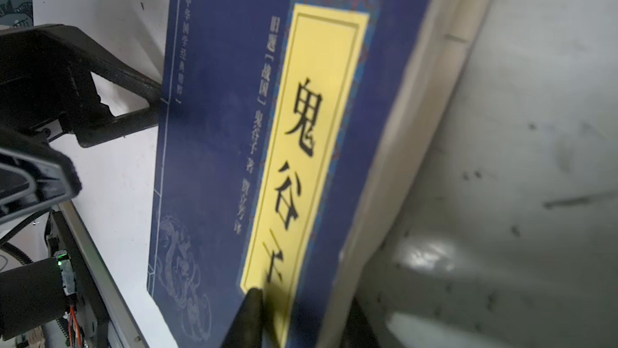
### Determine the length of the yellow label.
7.9 cm

